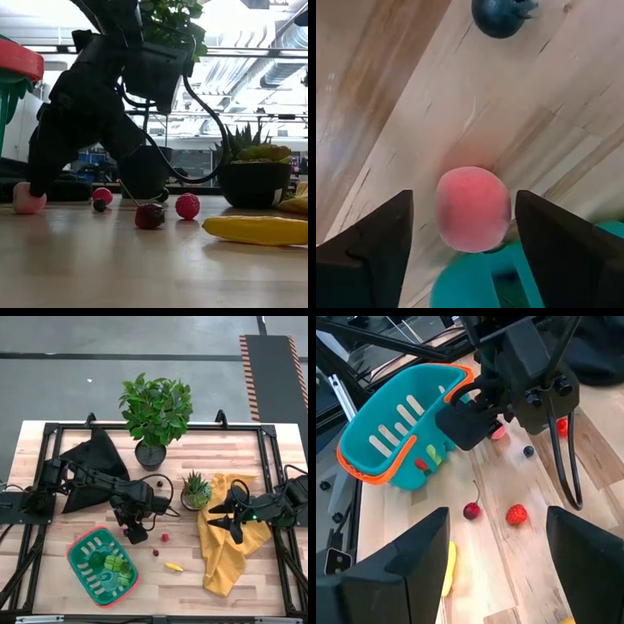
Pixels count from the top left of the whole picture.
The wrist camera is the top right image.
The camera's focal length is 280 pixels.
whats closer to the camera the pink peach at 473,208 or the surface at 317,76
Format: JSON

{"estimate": "surface at 317,76"}

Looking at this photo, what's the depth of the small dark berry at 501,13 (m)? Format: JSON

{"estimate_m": 0.067}

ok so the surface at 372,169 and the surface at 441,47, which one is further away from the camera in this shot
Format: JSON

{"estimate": "surface at 372,169"}

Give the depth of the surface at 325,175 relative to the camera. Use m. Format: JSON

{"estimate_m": 0.103}

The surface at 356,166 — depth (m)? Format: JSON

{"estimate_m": 0.104}

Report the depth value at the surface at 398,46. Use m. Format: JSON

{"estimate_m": 0.076}

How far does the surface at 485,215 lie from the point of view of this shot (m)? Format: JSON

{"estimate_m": 0.100}

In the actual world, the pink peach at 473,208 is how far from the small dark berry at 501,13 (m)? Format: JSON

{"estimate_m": 0.062}

